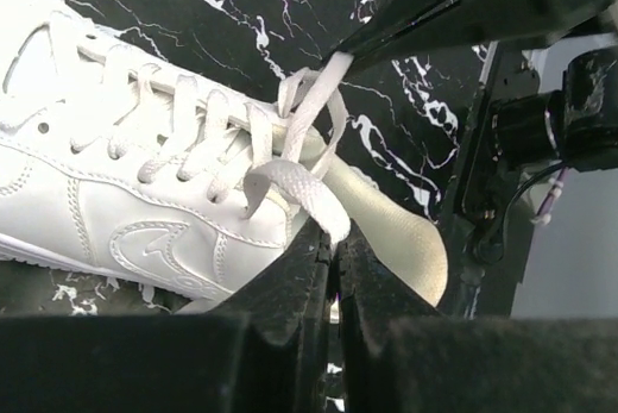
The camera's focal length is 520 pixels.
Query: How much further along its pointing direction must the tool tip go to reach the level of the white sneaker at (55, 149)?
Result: 3.9 cm or so.
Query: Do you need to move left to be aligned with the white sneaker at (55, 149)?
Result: yes
